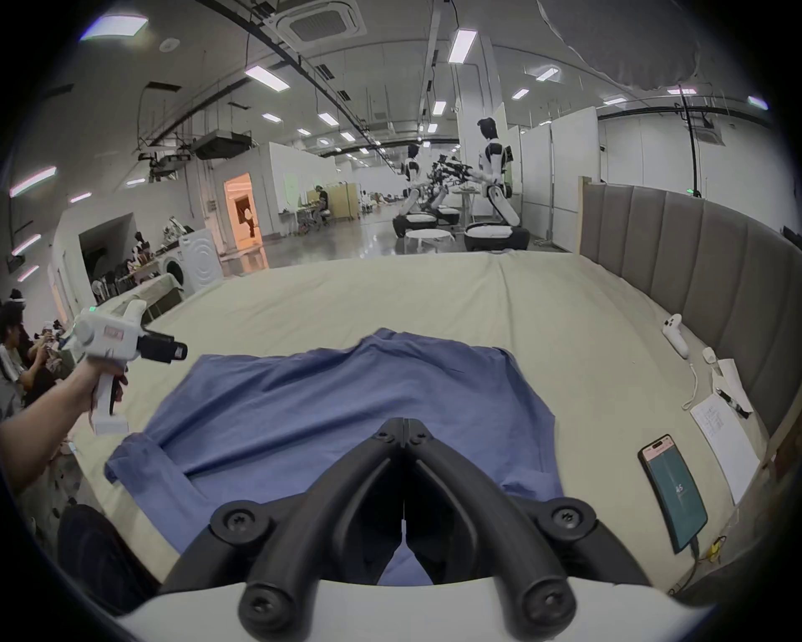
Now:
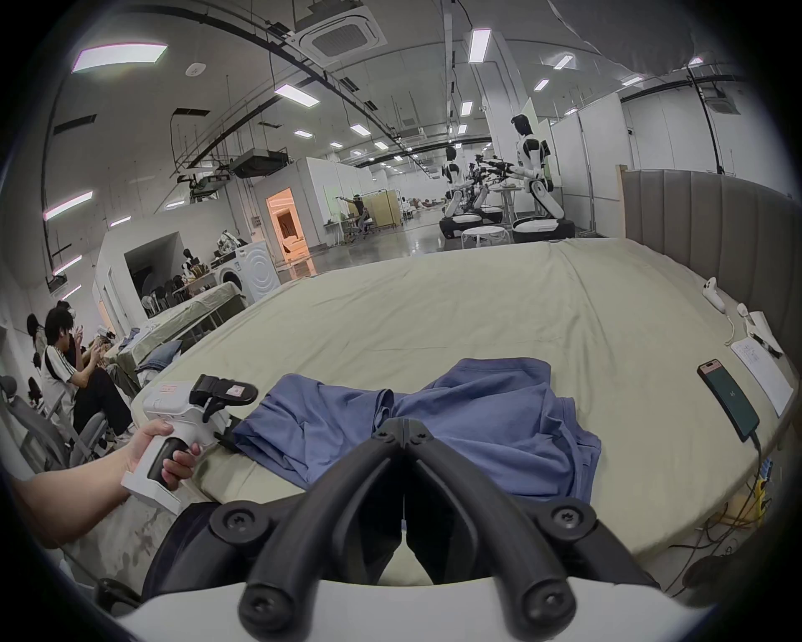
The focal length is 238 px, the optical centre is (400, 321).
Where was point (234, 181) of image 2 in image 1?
[194, 162]
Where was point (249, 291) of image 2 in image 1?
[190, 282]
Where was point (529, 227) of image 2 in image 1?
[481, 232]
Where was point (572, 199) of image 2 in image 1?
[532, 208]
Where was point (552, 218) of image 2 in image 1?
[506, 225]
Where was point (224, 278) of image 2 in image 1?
[167, 268]
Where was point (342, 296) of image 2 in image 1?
[251, 306]
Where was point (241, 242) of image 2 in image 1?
[187, 230]
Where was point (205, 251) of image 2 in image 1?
[155, 236]
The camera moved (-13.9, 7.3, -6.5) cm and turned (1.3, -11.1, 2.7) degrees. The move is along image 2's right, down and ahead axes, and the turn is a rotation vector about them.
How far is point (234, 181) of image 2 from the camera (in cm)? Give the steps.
Same point in image 1: (194, 162)
Lens distortion: too large to triangulate
Depth ≈ 556.2 cm
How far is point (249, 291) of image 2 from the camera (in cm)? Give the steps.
Same point in image 1: (190, 282)
Lens distortion: too large to triangulate
Depth ≈ 242.8 cm
